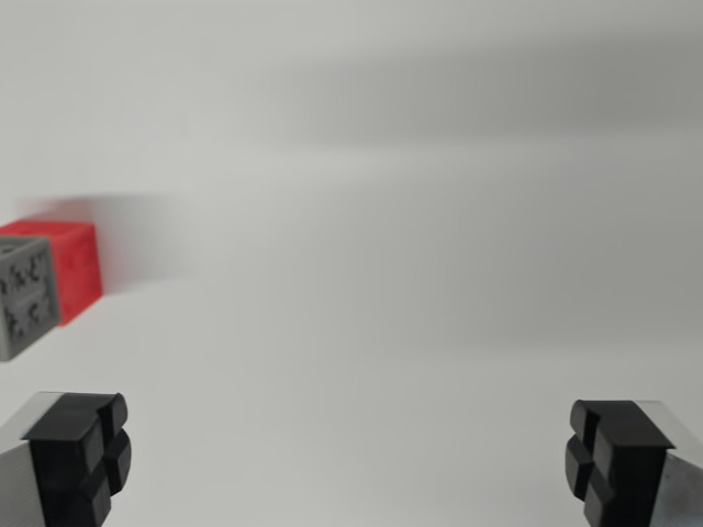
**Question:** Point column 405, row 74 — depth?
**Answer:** 34.3 centimetres

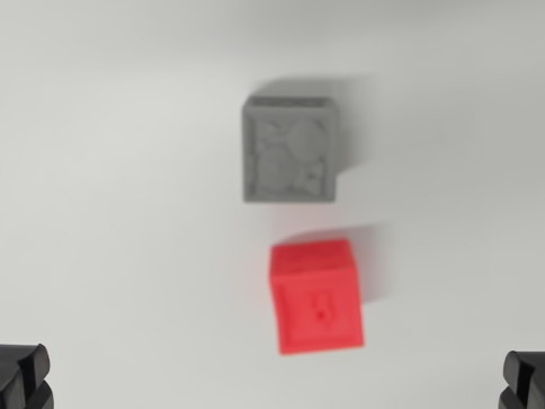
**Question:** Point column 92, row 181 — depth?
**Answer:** 38.3 centimetres

